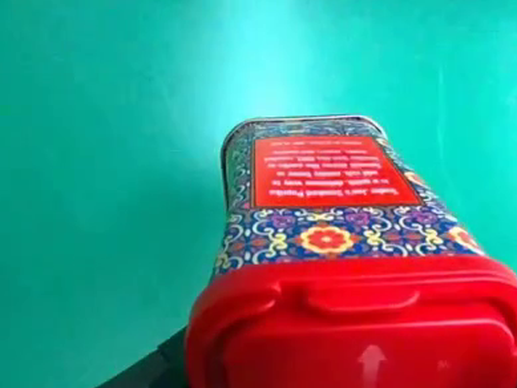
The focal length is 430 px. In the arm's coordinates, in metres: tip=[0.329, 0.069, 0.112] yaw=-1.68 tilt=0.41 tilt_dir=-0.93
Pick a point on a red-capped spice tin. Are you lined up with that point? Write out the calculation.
Red-capped spice tin: at (330, 225)
Going straight down, the gripper lands at: (247, 259)
Error right in the picture ≈ -0.017 m (measured in the arm's xy plane; from this camera angle, the point appears right of the landing spot)
Error up in the picture ≈ 0.024 m
Picture right, in the arm's axes = (cos(yaw), sin(yaw)) = (cos(-1.68), sin(-1.68)) = (-0.109, -0.994)
Picture up, in the arm's axes = (-sin(yaw), cos(yaw)) = (0.994, -0.109)
Move = error right × picture right + error up × picture up = -0.017 × (-0.109, -0.994) + 0.024 × (0.994, -0.109) = (0.026, 0.014) m
Target = tip + move = (0.329, 0.069) + (0.026, 0.014) = (0.355, 0.083) m
Distance to move = √(0.026² + 0.014²) = 0.030 m
Lined up (within 0.02 m)? 0.030 ≥ 0.02, so no
